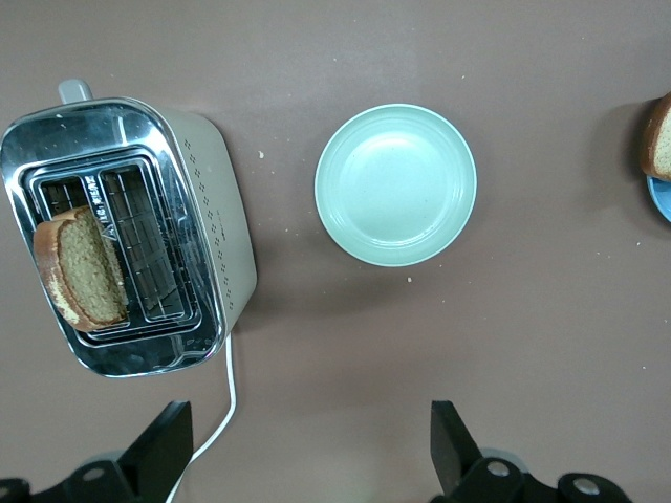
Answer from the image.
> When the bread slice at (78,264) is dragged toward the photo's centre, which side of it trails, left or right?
Left.
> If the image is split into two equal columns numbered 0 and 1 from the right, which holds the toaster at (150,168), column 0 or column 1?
Column 1.
